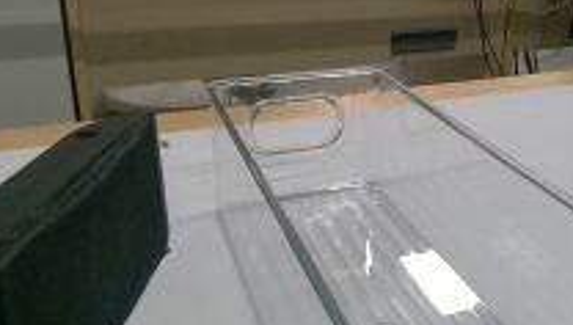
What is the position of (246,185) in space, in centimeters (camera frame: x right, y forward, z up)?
(-1.5, 25.4, -0.9)

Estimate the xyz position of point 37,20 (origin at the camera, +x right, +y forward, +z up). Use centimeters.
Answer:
(-53.3, 136.0, 31.1)

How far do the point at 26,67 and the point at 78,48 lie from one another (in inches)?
4.50

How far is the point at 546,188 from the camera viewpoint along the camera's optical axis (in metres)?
0.203

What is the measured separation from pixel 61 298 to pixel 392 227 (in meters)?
0.267

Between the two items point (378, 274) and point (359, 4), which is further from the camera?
point (359, 4)

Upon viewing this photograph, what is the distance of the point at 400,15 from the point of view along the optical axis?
63.60 inches

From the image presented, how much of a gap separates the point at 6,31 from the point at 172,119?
101.9 cm

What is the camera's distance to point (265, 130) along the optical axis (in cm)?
34.6

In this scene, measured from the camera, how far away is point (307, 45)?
5.245 ft

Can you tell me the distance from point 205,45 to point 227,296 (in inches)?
51.32

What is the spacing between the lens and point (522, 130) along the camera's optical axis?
444mm

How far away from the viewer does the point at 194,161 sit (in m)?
0.414

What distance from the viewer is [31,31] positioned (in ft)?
4.484

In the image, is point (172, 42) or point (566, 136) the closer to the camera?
point (566, 136)

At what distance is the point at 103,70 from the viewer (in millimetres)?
1487

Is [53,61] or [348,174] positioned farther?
[53,61]

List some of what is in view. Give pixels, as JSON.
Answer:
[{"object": "clear bin", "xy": [442, 276]}]
